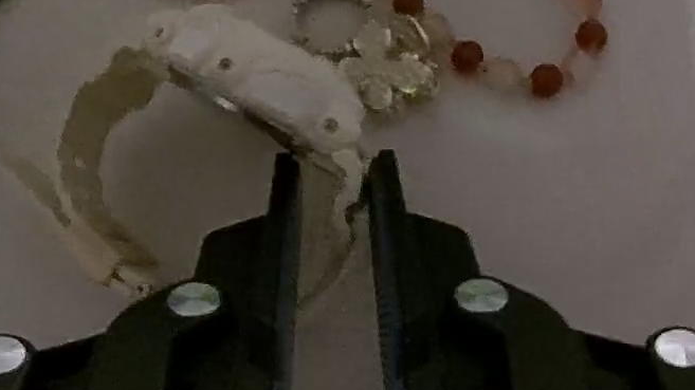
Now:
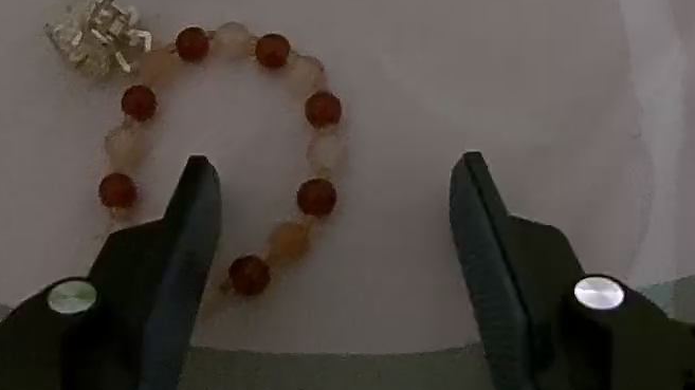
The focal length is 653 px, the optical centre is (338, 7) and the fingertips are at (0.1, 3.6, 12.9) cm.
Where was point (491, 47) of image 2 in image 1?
[575, 158]
